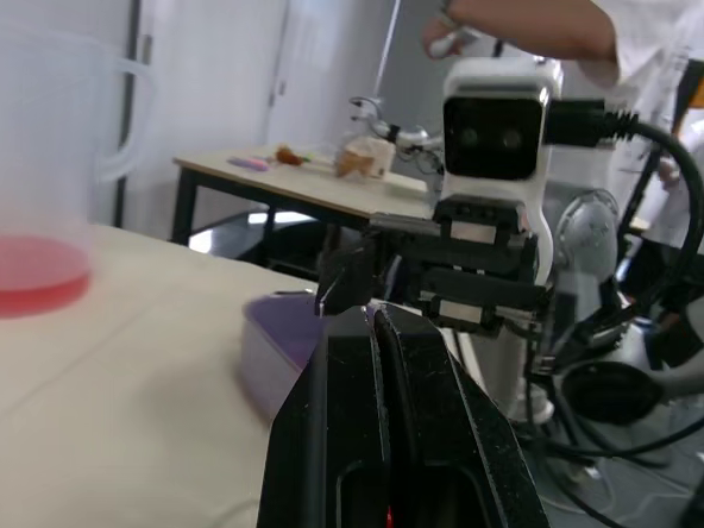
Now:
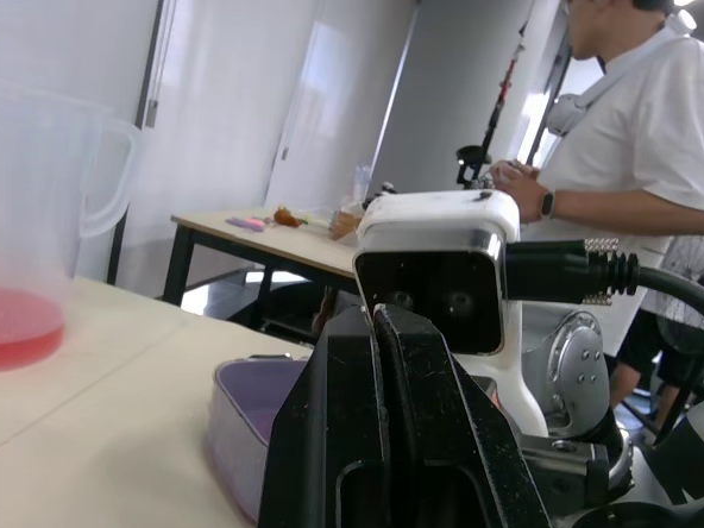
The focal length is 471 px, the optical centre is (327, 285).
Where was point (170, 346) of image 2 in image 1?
[192, 287]
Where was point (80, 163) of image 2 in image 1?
[93, 107]
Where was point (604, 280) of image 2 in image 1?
moved
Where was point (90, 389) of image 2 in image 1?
[124, 329]
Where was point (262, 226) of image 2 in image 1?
[265, 166]
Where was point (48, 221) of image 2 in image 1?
[68, 168]
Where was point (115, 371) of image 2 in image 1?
[144, 312]
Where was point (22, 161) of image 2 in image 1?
[38, 107]
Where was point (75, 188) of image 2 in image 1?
[91, 133]
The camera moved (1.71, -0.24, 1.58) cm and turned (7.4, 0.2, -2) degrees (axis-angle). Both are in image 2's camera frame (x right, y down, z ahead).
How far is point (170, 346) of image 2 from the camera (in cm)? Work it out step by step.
Match in image 1: (192, 287)
Lens distortion: small
Without the rotation = (192, 287) rotated by (-7.4, -0.2, 2) degrees = (188, 343)
Shift in x = 188 - 170 = 18 px
Pixels from centre = 188 - 327 = -139 px
Depth = (focal length * move right - pixels from centre * move ahead) / shift = (471 * 1.71 - (-139) * 1.58) / 18 = (805.41 - (-219.62)) / 18 = 1025.03 / 18 = 56.9 cm
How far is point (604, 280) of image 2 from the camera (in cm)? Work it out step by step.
Match in image 1: it moved, so can't triangulate
Estimated depth: about 12.5 cm
